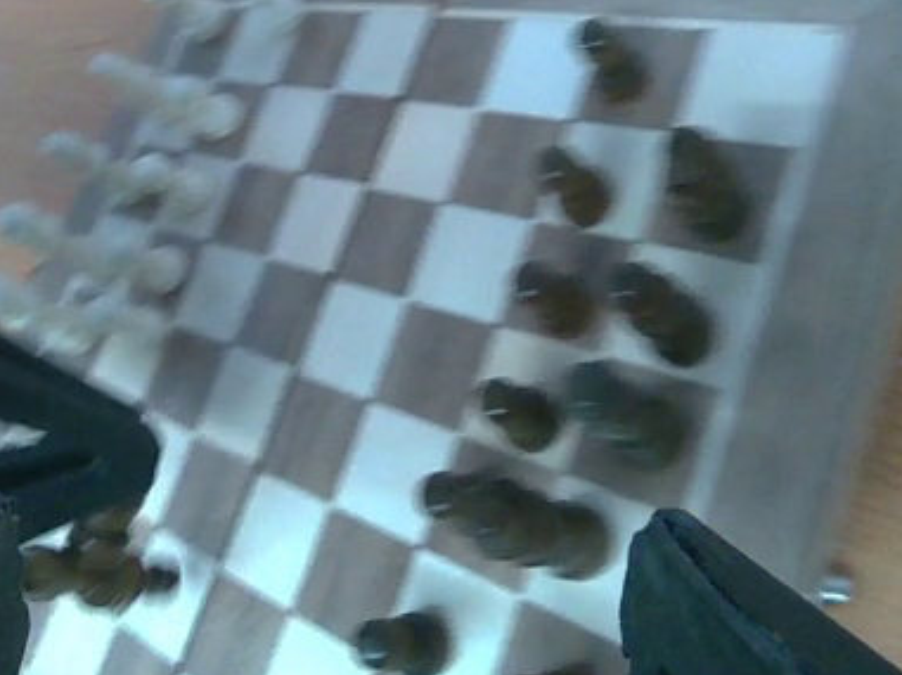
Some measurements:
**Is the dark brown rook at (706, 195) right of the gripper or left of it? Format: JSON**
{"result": "right"}

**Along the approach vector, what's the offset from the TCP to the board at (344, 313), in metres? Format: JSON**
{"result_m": 0.165}

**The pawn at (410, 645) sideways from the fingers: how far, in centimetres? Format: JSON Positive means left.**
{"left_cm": -1.9}

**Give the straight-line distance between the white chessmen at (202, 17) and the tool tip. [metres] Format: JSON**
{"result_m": 0.292}

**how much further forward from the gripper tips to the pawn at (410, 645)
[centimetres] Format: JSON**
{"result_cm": 7.3}

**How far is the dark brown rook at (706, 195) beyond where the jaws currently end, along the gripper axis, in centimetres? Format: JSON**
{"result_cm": 11.3}

